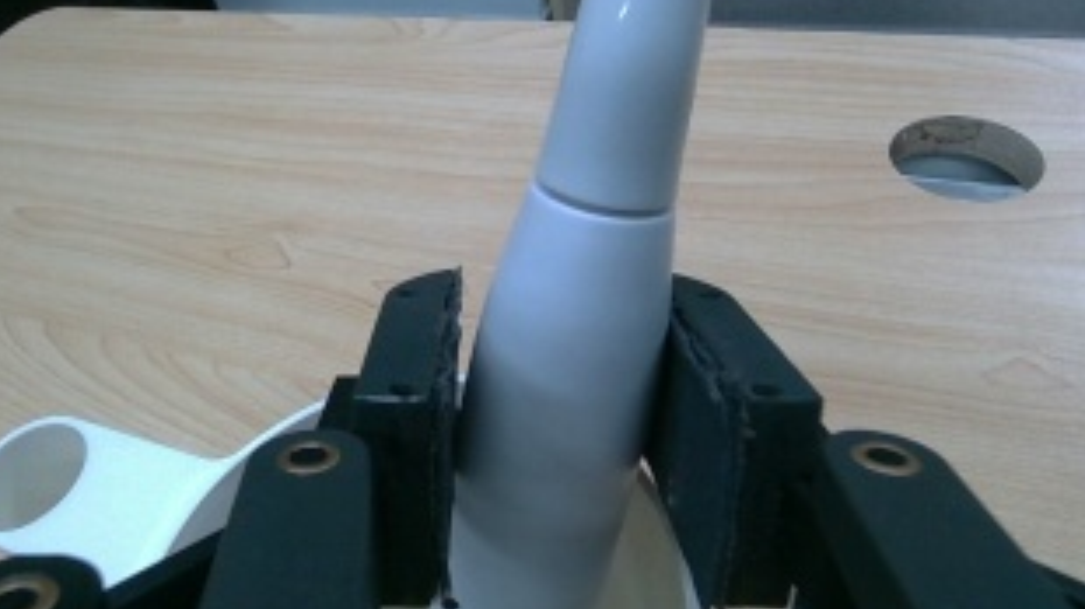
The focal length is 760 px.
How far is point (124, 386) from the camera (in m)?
0.265
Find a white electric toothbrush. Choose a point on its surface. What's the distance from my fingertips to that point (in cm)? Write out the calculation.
Where the fingertips would meet: at (548, 330), depth ≈ 11.2 cm
White electric toothbrush: at (568, 337), depth ≈ 8.5 cm
Ahead = object depth − fingertip depth = 8.5 − 11.2 = -2.7 cm
Right of the fingertips ≈ 0.0 cm
Down from the fingertips ≈ -0.1 cm
Distance = √(ahead² + right² + down²) = √((-2.7)² + 0.0² + (-0.1)²) = 2.7 cm
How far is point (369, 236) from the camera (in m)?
0.298
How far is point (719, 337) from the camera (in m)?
0.085
